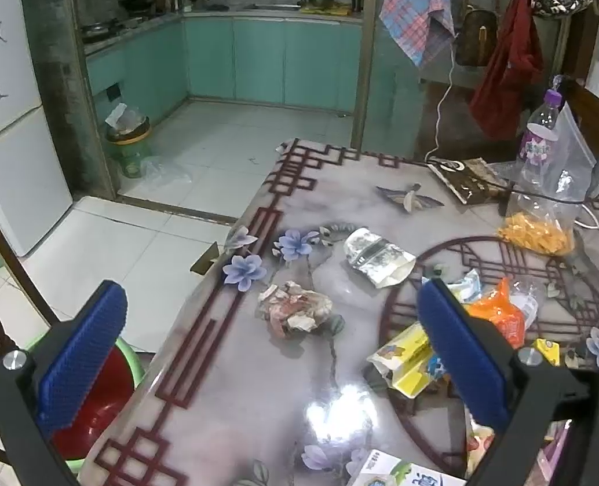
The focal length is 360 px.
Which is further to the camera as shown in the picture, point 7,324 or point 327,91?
point 327,91

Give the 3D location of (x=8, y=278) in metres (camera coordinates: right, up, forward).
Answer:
(-1.380, -0.242, 1.299)

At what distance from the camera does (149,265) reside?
1.455m

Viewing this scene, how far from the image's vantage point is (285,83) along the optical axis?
8.330ft

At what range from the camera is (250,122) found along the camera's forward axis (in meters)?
2.444

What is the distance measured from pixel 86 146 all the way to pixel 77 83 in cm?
36.4

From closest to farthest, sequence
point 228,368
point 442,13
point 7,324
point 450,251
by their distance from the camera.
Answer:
point 228,368
point 450,251
point 442,13
point 7,324

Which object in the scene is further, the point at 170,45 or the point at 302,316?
the point at 170,45

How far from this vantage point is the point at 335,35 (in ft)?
7.199

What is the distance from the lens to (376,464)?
281mm

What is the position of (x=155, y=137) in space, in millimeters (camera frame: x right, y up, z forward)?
(-1010, 720, 2273)

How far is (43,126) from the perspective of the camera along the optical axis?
4.369ft

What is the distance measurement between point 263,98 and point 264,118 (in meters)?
0.284

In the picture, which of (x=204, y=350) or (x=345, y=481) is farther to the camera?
(x=204, y=350)

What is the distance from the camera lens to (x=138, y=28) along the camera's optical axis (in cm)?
181.1

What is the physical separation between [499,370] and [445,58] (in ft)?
3.784

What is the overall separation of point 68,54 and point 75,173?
726 mm

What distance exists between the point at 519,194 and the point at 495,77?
0.593m

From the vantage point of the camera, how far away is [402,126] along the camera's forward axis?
123.5 cm

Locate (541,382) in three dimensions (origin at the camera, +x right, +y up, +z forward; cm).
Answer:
(5.6, -3.5, 6.5)

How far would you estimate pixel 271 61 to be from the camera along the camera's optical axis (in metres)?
2.428

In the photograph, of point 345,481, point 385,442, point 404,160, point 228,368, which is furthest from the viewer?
point 404,160

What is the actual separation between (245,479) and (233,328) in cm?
19.2
